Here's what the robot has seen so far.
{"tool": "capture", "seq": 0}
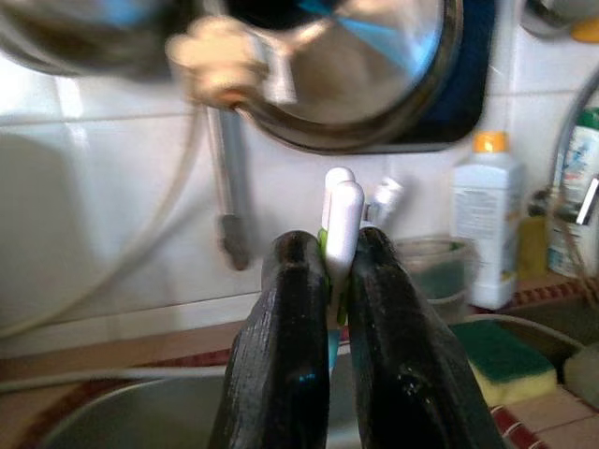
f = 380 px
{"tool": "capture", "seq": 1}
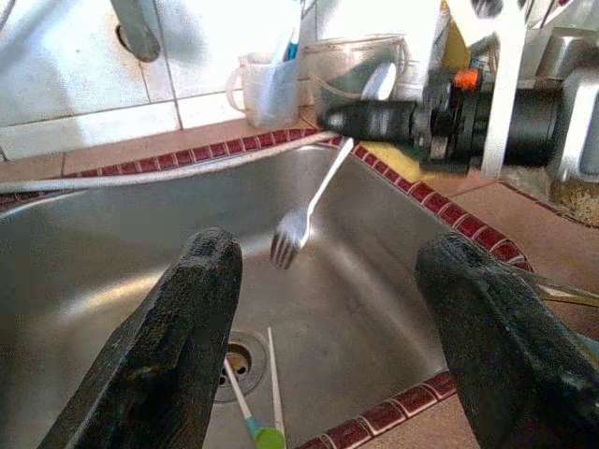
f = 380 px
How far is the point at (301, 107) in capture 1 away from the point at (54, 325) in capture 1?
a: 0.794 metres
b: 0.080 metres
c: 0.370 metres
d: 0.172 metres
c: 0.370 metres
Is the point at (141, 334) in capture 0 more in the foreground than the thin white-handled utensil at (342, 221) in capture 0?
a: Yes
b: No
b: No
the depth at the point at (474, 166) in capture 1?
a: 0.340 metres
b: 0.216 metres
b: 0.216 metres
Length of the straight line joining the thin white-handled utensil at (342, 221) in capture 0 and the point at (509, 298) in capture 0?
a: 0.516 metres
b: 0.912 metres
a: 0.516 metres
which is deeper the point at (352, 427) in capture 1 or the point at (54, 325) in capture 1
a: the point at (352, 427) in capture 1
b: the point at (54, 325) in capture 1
b: the point at (54, 325) in capture 1
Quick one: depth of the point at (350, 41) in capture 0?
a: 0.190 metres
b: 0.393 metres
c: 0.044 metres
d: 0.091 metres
b: 0.393 metres
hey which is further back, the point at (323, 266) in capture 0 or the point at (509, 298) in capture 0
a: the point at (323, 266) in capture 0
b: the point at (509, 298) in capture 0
b: the point at (509, 298) in capture 0
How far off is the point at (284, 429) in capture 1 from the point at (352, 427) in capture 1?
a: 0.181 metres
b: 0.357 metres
a: 0.181 metres
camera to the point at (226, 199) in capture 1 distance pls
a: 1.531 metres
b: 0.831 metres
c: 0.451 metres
c: 0.451 metres
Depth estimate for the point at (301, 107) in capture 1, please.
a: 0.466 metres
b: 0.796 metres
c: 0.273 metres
a: 0.466 metres
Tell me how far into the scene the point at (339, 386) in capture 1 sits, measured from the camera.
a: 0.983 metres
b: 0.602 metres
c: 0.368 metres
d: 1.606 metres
c: 0.368 metres
